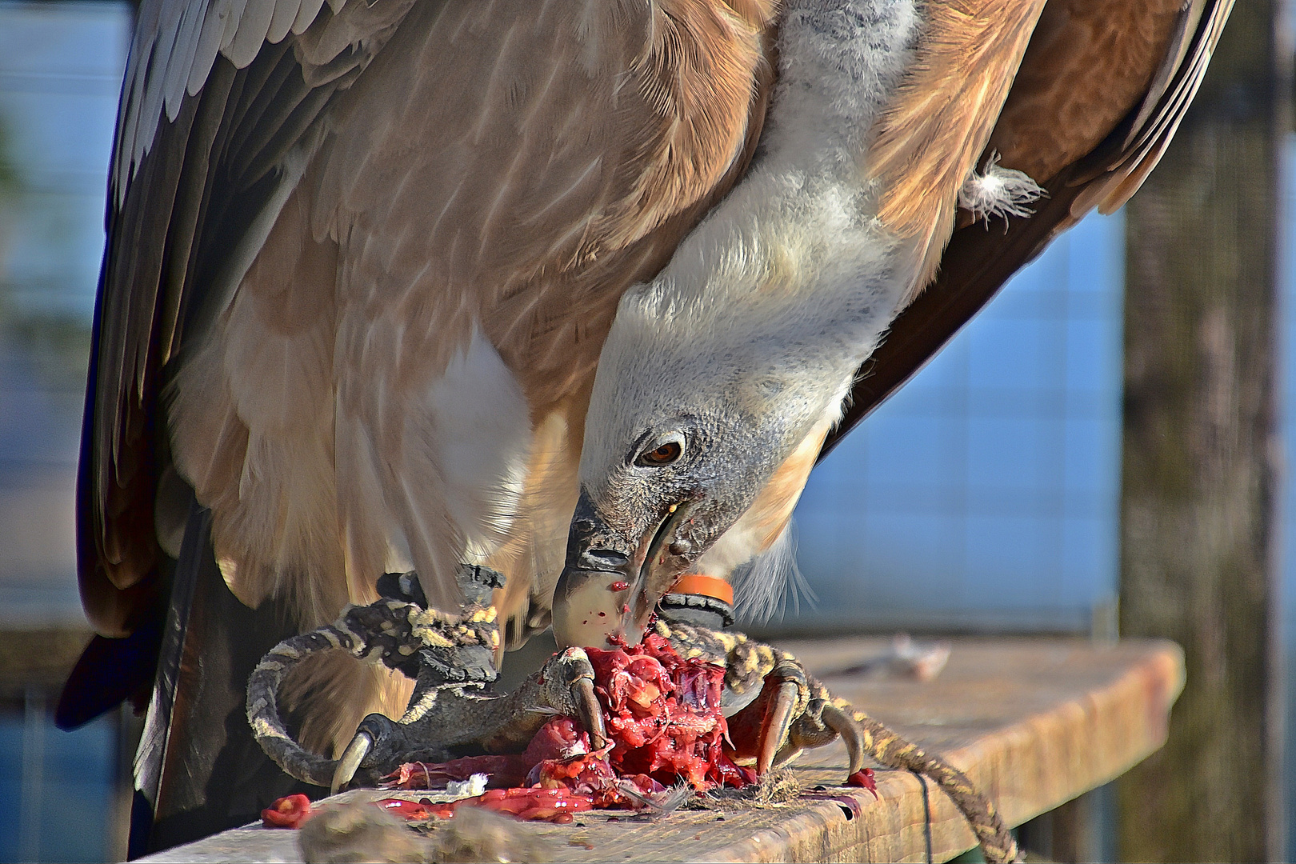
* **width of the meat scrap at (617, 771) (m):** 0.063
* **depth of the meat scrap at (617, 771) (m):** 0.700
